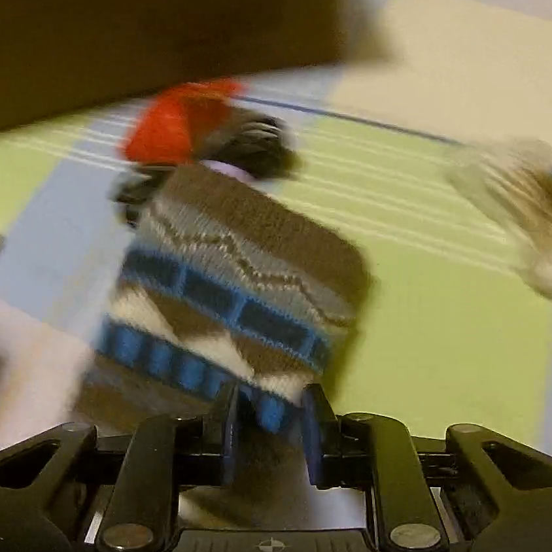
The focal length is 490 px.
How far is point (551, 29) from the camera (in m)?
0.298
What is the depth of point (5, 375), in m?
0.208
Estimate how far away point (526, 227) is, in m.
0.203
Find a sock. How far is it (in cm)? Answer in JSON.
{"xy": [230, 284], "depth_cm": 16.1}
